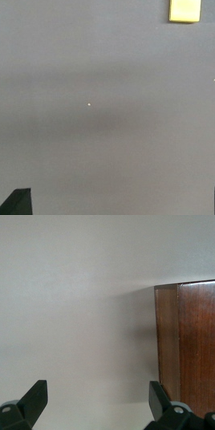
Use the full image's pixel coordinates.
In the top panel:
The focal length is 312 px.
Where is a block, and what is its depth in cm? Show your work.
Pixel: (184, 6)
Endpoints: (168, 6), (201, 7)
Size in pixels = √((201 − 168)² + (7 − 6)²) = 33 px
Actual size ≈ 5.6 cm
Distance from the camera = focal length × actual size ÷ size in pixels = 312 × 5.6 ÷ 33 = 52.9 cm
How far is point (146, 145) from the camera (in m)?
0.616
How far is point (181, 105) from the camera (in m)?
0.601
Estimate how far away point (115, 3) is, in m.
0.576
